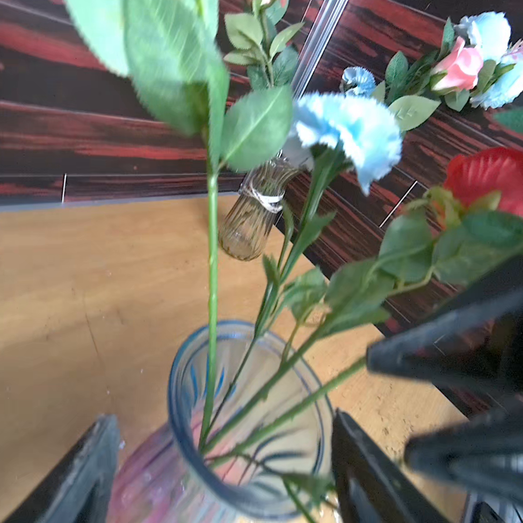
<question>Fingertips: closer than 0.4 metres to the red rose at (x=511, y=181)? Reply YES or NO.</question>
<answer>YES</answer>
